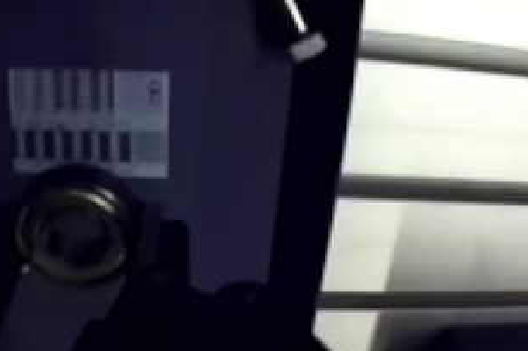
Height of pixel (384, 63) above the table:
0 millimetres
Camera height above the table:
196 millimetres
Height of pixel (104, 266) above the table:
52 millimetres
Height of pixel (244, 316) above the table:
100 millimetres
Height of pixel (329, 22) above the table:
21 millimetres
